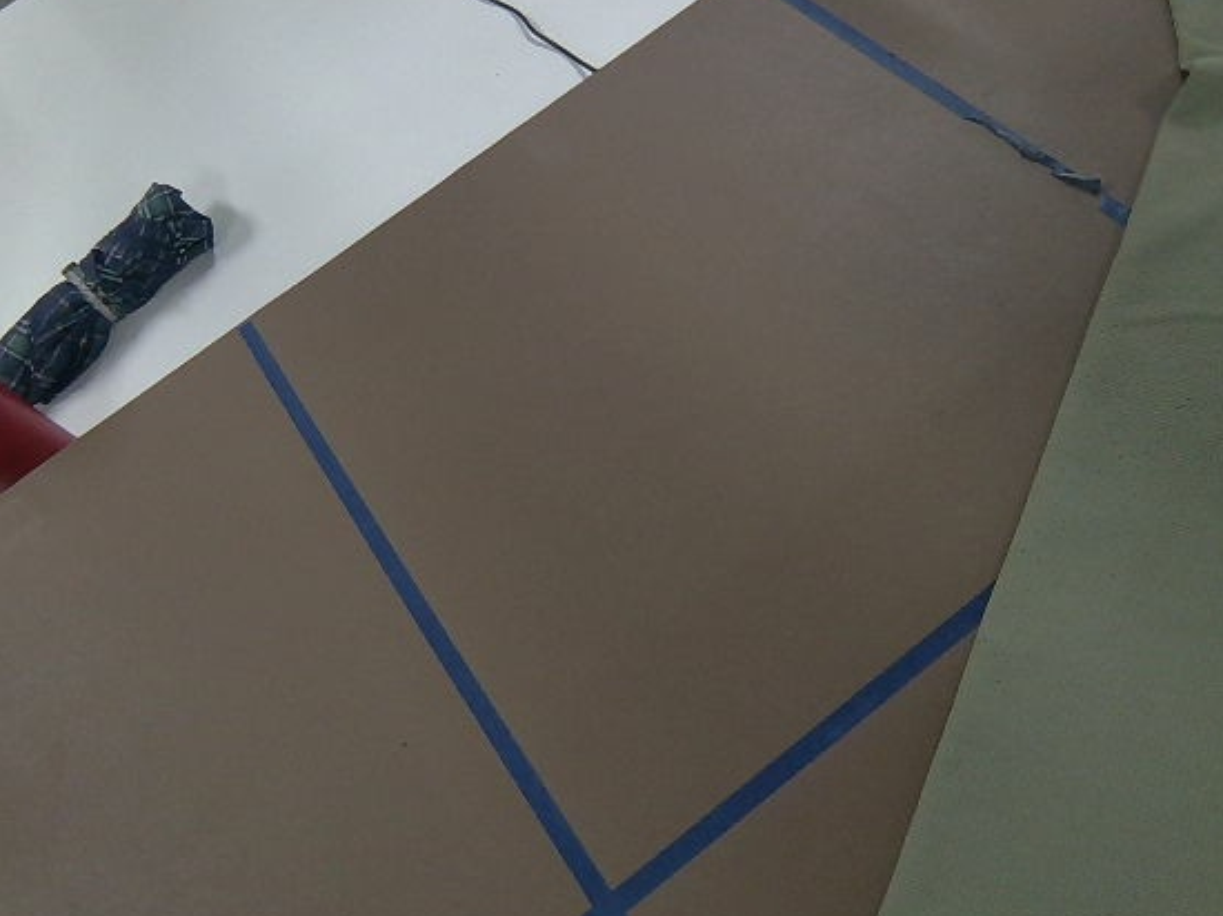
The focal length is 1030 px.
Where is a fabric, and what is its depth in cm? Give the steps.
Position in the image: (56, 341)
Endpoints: (68, 267), (120, 319)
Size in pixels = √((120 - 68)² + (319 - 267)²) = 74 px
True size ≈ 5.3 cm
Depth = focal length × true size / size in pixels = 1030 × 5.3 / 74 = 73.8 cm
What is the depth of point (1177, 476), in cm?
45.2
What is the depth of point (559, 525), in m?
0.517
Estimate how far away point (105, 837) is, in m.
0.497
